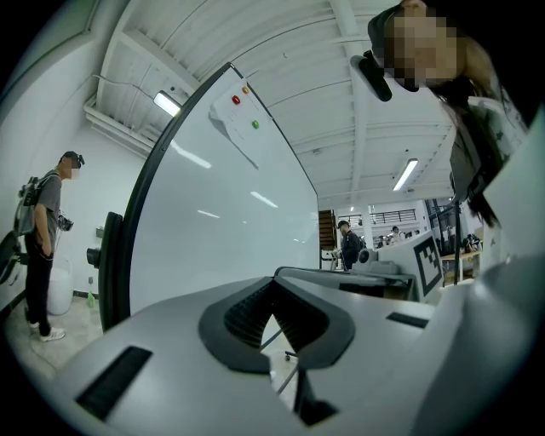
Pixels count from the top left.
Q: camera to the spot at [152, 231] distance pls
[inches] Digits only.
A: 4.6
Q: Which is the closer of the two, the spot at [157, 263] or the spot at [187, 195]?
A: spot at [157, 263]
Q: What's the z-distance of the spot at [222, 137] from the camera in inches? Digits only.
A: 8.5
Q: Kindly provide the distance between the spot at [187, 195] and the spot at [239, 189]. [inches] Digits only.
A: 4.2
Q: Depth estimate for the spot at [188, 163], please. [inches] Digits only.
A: 6.3
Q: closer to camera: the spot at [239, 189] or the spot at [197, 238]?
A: spot at [197, 238]
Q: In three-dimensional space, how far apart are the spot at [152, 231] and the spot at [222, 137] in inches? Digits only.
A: 8.0
